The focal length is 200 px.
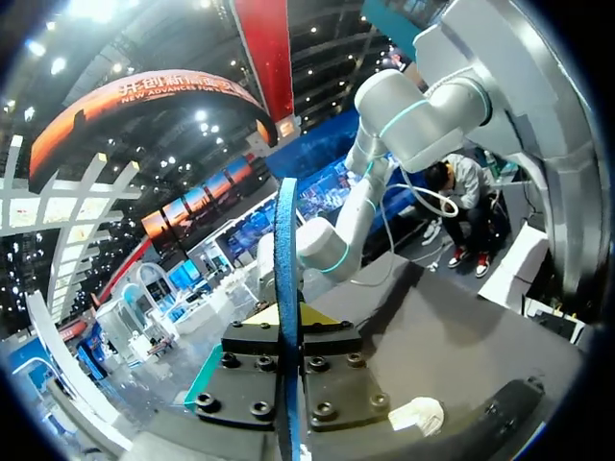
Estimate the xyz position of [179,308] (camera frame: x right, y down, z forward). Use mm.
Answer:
(-3133, 2042, 4306)

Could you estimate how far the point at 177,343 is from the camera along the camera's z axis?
3.874 metres

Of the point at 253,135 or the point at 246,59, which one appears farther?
the point at 253,135

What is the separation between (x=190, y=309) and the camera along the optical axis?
4447 mm

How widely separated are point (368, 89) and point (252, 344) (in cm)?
36.3

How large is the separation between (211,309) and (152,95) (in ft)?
15.620

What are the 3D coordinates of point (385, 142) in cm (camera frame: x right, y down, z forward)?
(14.8, -15.1, 30.8)

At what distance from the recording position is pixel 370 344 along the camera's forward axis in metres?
0.487

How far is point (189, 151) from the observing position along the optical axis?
5118 millimetres

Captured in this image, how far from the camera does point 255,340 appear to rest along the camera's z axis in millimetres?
73

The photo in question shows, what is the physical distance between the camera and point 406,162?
0.965ft

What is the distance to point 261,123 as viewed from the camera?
5.475m

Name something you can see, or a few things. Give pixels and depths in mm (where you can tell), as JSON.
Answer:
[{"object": "shoe", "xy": [418, 416]}, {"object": "insole", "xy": [285, 279], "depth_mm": 82}]

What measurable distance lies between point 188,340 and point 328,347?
5.178 meters

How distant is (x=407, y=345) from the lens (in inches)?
15.58

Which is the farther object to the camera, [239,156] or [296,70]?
[239,156]

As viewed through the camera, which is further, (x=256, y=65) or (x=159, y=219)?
(x=159, y=219)

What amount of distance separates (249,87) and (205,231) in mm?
4720
